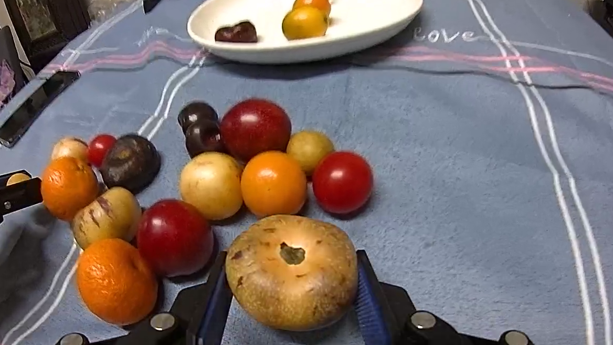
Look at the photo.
[request] If someone wrongly assumed the larger tan fruit @ (291, 270) and the large tan fruit @ (113, 215) were equally far from the camera, would they underestimate or overestimate how big the large tan fruit @ (113, 215) is compared with the larger tan fruit @ (291, 270)?
A. overestimate B. underestimate
[reply] B
[request] After a 180-degree roll of the camera about its lens axis, is the large tan fruit @ (113, 215) pictured to the right or left of the red fruit @ (344, 179)?
A. right B. left
[reply] A
[request] If the wrist turned the camera toward the large tan fruit @ (113, 215), would it be turning left or right?
A. right B. left
[reply] B
[request] Measured horizontally, which side edge of the photo is a shorter distance from the cloth @ (541, 198): right or left?
A. right B. left
[reply] A
